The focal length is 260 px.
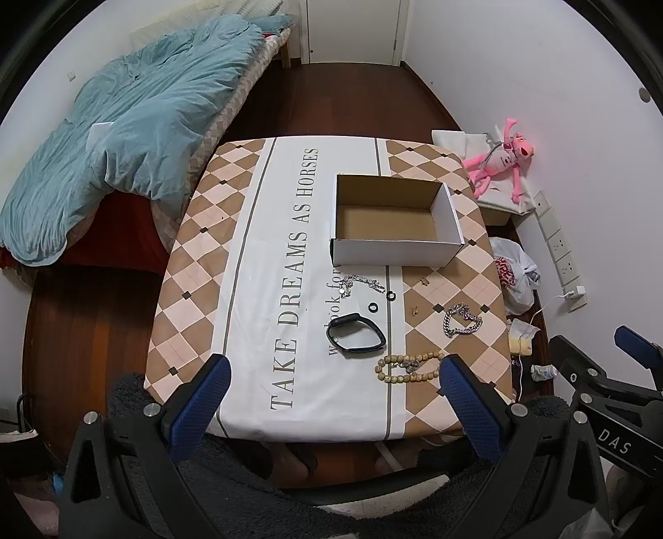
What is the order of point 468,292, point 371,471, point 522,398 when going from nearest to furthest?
1. point 468,292
2. point 371,471
3. point 522,398

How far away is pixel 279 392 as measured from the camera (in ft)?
0.99

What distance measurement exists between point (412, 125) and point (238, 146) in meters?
1.21

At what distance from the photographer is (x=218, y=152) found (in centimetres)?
49.5

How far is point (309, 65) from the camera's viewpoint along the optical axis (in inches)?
67.43

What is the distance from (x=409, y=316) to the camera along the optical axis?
1.134 ft

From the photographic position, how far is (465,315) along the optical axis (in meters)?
0.34

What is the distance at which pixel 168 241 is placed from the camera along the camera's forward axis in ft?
1.69

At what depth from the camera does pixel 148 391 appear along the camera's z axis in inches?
11.41

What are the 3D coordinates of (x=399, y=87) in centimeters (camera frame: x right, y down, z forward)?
(51.5, -151.8, 151.4)

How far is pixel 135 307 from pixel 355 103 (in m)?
1.69

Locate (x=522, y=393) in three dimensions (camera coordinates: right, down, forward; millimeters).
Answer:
(672, 395, 653)

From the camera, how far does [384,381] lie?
12.21 inches

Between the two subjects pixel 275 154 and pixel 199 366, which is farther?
pixel 275 154

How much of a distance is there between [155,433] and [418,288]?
1.183 ft

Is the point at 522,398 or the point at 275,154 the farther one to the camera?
the point at 522,398

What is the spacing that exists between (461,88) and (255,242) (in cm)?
147.4
